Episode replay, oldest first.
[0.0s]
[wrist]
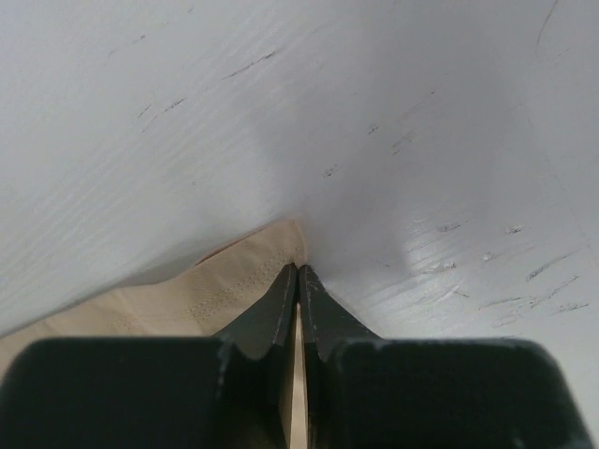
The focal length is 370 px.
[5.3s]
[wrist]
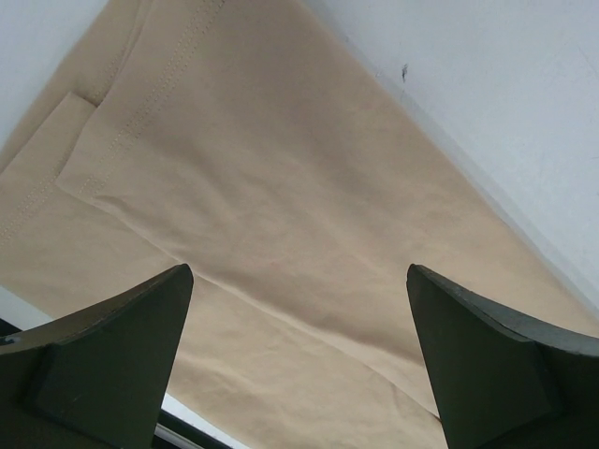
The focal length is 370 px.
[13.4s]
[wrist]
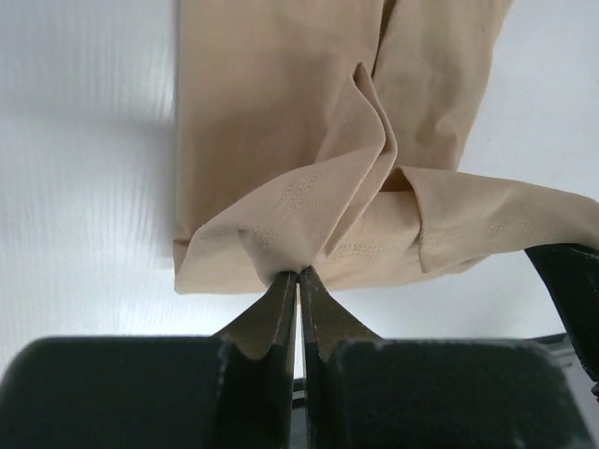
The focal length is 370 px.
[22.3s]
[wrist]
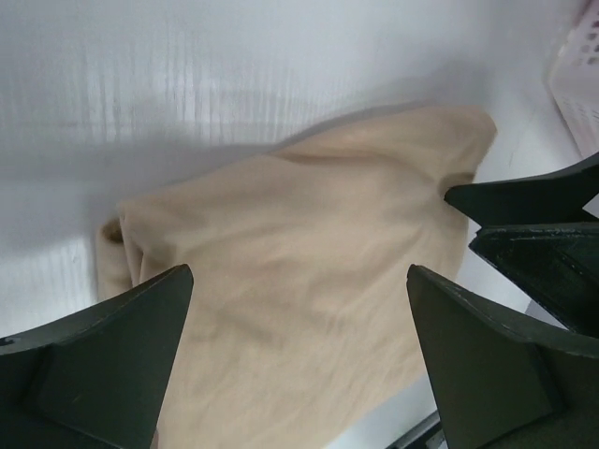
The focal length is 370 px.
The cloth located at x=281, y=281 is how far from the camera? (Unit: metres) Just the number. 0.205
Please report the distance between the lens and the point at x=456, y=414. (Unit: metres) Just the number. 0.104
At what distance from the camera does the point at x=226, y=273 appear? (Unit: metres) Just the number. 0.183
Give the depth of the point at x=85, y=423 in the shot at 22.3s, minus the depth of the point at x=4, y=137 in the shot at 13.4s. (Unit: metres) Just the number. -0.104
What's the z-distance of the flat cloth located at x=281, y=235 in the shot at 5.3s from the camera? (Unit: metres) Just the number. 0.212
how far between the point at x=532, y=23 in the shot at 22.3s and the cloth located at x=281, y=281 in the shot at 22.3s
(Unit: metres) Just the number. 0.277
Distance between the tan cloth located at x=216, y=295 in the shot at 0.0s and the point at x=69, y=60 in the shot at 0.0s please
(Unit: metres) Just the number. 0.107
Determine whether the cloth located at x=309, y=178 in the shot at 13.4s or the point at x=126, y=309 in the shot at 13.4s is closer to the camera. cloth located at x=309, y=178 in the shot at 13.4s
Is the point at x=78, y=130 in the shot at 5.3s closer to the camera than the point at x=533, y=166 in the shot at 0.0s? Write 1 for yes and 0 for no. 0
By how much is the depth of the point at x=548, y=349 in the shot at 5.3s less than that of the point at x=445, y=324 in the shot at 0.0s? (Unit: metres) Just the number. 0.084
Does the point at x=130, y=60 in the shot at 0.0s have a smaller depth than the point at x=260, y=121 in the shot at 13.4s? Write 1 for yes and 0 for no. 1
